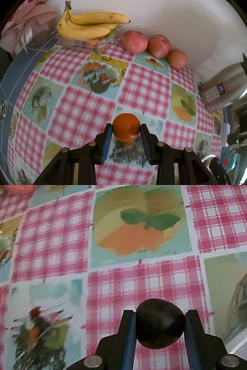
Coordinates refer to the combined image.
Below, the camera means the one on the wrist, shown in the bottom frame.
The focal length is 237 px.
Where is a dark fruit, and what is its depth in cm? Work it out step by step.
Position in the image: (160, 327)
Opposite edges: (160, 299), (160, 349)
Apparent size = 349 − 299 = 50 px
Actual size ≈ 2.6 cm
Distance from the camera = focal length × actual size / apparent size = 237 × 2.6 / 50 = 12.3 cm
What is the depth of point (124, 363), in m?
0.08
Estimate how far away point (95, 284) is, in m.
0.25
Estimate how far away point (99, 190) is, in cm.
31.2
